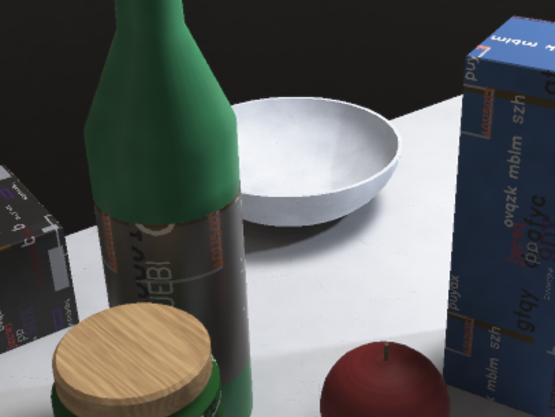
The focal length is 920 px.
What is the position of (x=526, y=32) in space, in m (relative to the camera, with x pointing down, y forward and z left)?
(-0.093, 0.482, -0.132)

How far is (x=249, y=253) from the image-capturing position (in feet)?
2.280

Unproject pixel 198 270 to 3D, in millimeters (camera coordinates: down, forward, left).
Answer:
(31, 464, 39)

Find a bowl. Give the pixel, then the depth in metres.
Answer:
[310,159], 0.803 metres

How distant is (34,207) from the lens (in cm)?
61.2

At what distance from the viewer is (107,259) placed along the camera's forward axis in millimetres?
476

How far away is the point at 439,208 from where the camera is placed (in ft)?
2.436

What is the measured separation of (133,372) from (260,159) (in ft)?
1.394

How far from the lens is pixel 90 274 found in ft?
2.226

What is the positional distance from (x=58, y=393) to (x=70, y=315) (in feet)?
0.732

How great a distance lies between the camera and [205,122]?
436 millimetres

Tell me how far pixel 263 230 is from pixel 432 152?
0.196 metres

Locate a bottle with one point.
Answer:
(167, 149)

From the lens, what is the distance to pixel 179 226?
0.448m

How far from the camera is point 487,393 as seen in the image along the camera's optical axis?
1.798 ft

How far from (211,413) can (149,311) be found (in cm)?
5.7
